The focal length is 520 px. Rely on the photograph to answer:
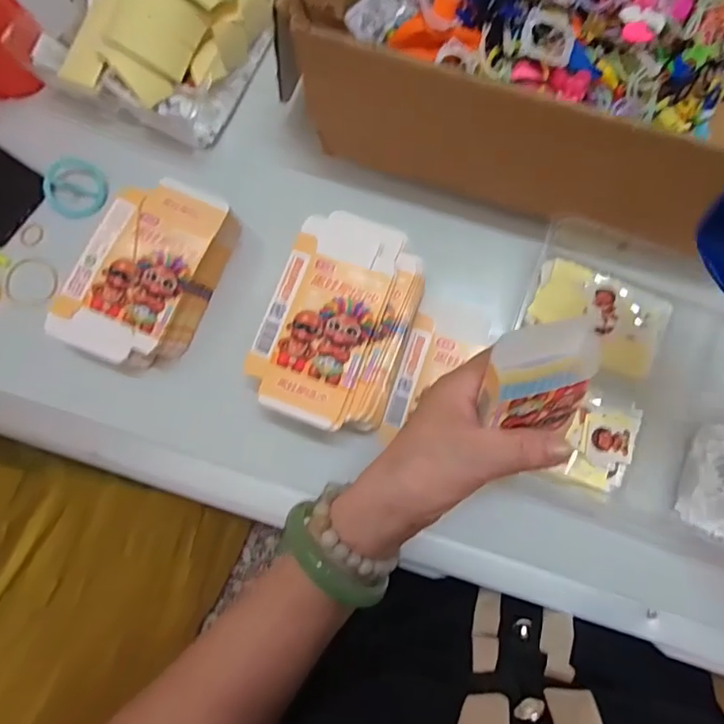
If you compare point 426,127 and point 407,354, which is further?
point 407,354

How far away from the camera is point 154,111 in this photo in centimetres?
46.7

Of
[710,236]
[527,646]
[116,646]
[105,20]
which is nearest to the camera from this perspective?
[710,236]

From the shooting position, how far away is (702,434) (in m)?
0.39

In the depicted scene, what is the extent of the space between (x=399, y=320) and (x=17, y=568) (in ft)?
1.76

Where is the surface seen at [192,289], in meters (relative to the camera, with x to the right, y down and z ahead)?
(-0.130, -0.059, 0.430)

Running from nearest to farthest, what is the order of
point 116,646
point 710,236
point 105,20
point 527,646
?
point 710,236 → point 527,646 → point 105,20 → point 116,646

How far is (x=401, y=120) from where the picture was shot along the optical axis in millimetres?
365

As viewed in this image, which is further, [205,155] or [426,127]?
[205,155]

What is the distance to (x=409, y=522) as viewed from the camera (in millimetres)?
292

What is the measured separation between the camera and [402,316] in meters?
0.39

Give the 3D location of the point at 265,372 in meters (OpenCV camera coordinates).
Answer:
(-0.067, 0.006, 0.390)

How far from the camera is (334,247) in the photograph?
39.7cm

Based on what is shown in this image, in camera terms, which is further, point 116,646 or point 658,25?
point 116,646

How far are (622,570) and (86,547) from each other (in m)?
0.64

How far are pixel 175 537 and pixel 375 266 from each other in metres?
0.66

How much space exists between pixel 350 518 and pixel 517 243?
30.0cm

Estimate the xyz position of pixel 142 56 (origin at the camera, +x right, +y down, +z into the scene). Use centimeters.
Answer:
(-17.9, -25.7, 44.9)

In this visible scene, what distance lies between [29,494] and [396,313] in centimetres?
47.4

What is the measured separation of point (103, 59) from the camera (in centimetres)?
46.4

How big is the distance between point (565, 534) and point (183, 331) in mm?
353

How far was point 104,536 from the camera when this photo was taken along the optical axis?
0.73 meters

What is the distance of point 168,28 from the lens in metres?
0.45
